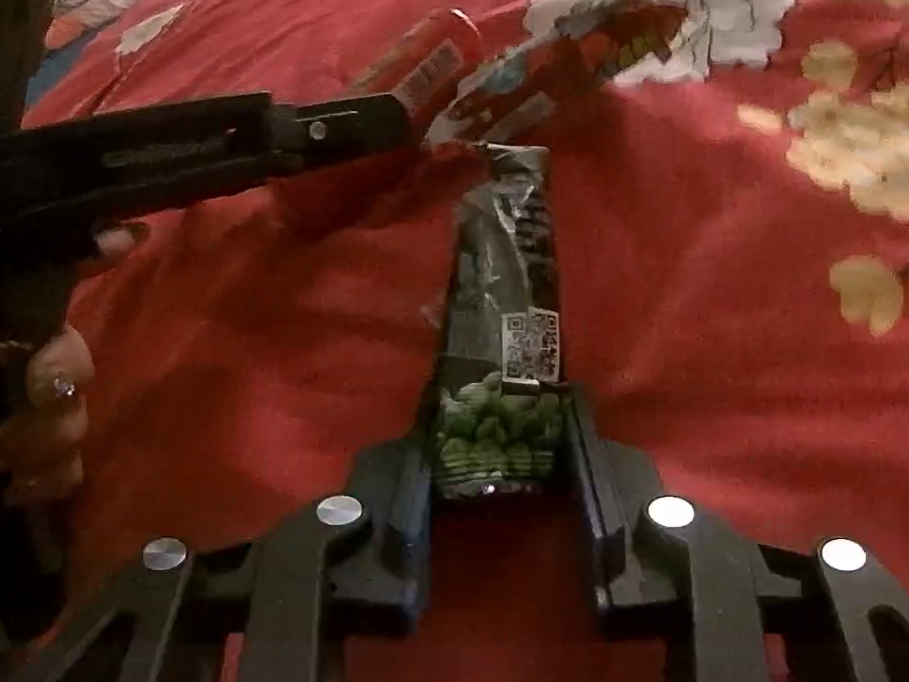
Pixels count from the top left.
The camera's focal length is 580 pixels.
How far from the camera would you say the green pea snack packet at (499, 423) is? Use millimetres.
It's roughly 102 millimetres from the lens.

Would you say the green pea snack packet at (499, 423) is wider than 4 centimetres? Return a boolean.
False

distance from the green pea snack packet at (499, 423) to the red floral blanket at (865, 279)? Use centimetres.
About 8.9 centimetres apart.

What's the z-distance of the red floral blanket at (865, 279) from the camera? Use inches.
About 4.5 inches from the camera.

